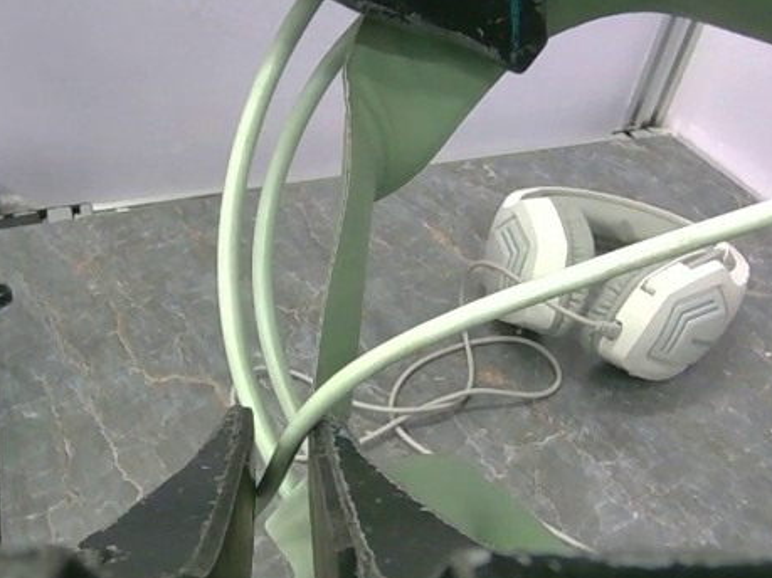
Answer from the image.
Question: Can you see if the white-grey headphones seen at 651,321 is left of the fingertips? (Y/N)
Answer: N

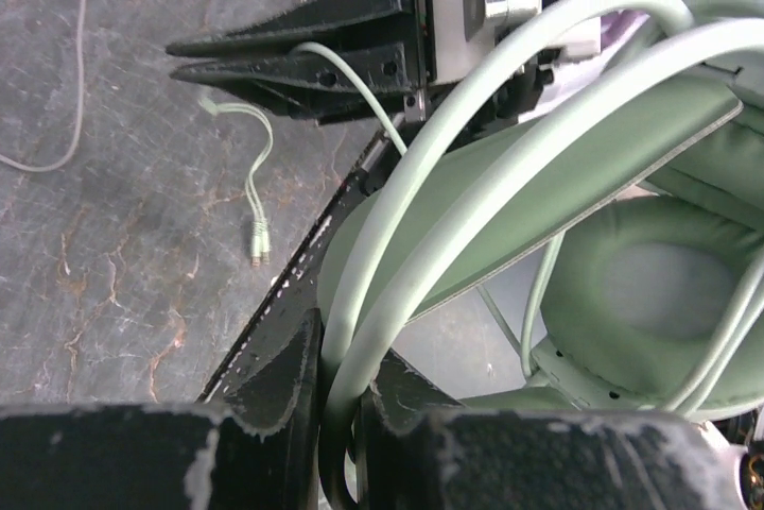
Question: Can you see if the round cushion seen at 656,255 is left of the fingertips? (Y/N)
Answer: N

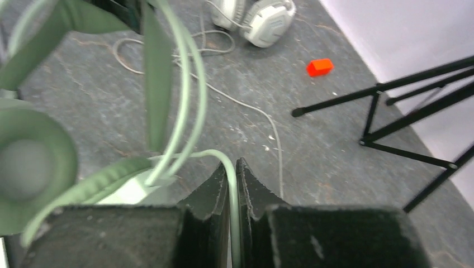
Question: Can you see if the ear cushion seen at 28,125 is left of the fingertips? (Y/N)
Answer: Y

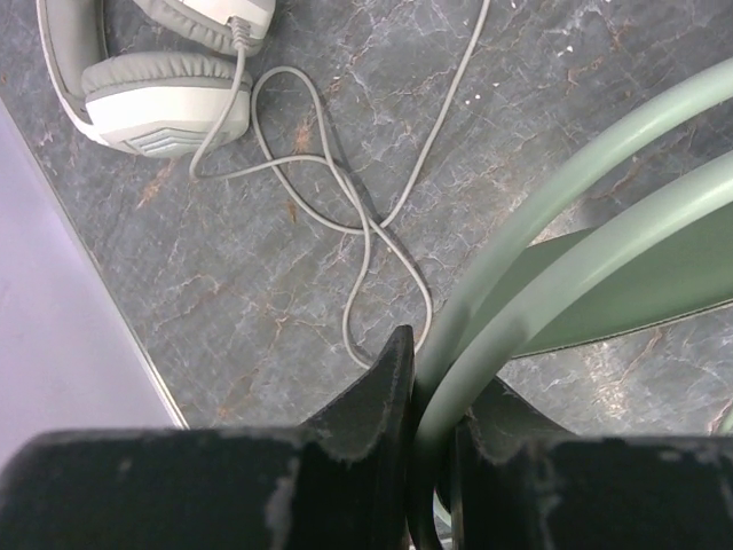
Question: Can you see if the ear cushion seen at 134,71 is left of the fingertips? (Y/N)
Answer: Y

